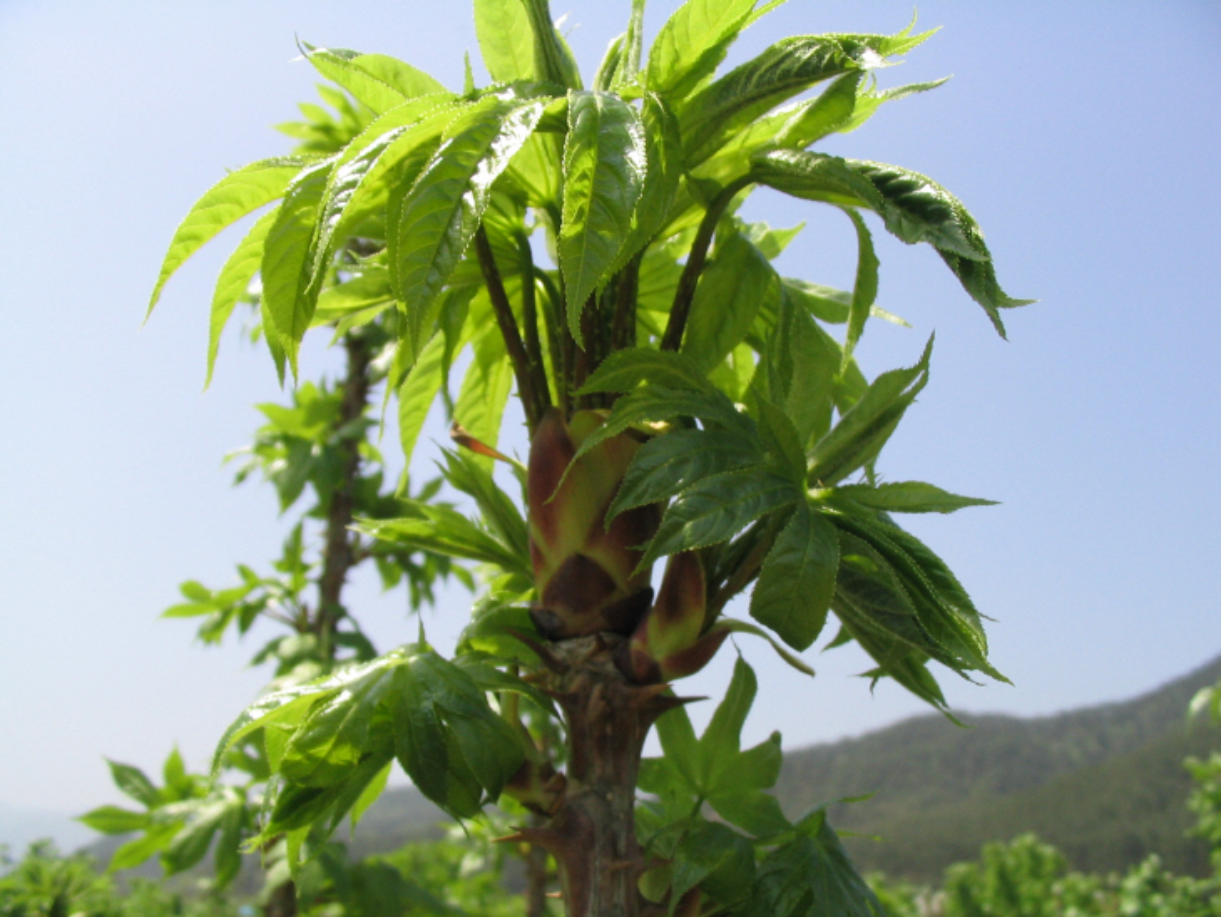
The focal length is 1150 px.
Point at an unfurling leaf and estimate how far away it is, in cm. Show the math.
Position in the image: (599, 193)
Edges: (579, 343), (609, 96)
Size in pixels = sqrt((609 - 579)^2 + (343 - 96)^2) = 249 px
Actual size: about 5.5 cm
Depth = focal length * actual size / size in pixels = 1150 * 5.5 / 249 = 25.4 cm
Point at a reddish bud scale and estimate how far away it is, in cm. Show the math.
Position in the image: (582, 532)
Edges: (572, 417), (594, 633)
Size in pixels = sqrt((594 - 572)^2 + (633 - 417)^2) = 217 px
Actual size: about 5.8 cm
Depth = focal length * actual size / size in pixels = 1150 * 5.8 / 217 = 30.7 cm
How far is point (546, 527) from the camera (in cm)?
31.0
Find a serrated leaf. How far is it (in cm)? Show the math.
Position in the image: (452, 204)
Edges: (408, 338), (502, 104)
Size in pixels = sqrt((502 - 408)^2 + (338 - 104)^2) = 252 px
Actual size: about 5.6 cm
Depth = focal length * actual size / size in pixels = 1150 * 5.6 / 252 = 25.6 cm
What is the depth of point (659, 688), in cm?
30.1
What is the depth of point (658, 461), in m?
0.275
